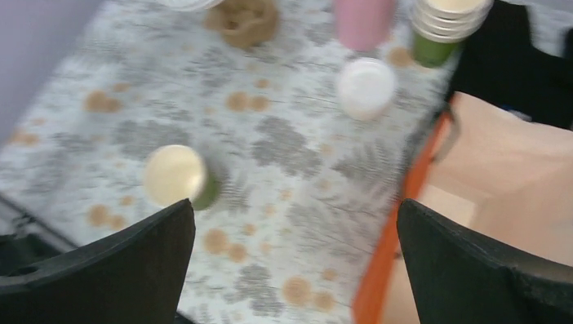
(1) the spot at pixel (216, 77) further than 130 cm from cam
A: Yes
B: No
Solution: B
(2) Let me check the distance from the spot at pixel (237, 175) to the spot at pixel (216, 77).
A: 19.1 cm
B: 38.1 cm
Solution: A
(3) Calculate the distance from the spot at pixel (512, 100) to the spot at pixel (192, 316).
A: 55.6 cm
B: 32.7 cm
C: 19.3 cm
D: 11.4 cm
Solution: A
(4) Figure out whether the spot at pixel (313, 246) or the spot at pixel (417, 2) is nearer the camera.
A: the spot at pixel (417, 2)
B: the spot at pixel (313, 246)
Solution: A
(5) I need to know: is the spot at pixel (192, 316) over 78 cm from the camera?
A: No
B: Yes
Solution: A
